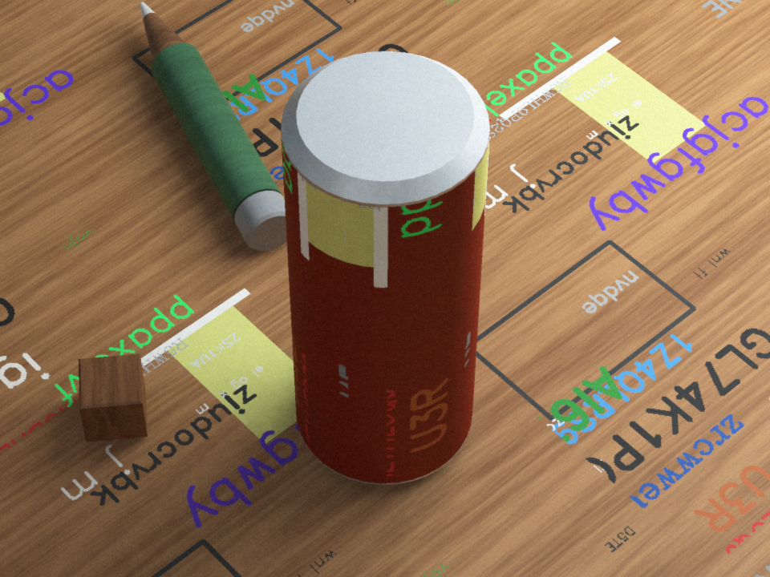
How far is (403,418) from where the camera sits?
58.2 centimetres

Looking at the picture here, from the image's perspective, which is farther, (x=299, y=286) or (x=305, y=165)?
(x=299, y=286)

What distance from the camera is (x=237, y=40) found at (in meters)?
0.73

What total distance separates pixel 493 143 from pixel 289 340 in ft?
0.35

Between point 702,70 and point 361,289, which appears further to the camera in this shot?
point 702,70

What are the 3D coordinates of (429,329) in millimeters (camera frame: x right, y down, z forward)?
(12, 11, 554)

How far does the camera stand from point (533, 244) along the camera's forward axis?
67.1cm

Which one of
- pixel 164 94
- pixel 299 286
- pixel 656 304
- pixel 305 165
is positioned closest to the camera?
pixel 305 165

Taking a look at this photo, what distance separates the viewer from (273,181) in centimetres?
66.9

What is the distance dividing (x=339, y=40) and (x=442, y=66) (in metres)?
0.20

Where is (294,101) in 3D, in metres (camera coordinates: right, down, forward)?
(-0.023, -0.048, 0.527)

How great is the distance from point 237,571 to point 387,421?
6.2 cm

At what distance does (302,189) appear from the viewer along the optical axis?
52.0 cm

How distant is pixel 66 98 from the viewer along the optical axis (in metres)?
0.71

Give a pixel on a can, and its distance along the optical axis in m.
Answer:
(384, 261), 0.527 m

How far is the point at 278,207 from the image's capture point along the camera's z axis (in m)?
0.66

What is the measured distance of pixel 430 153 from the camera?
1.688ft

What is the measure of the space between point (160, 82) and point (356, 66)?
18.1 centimetres
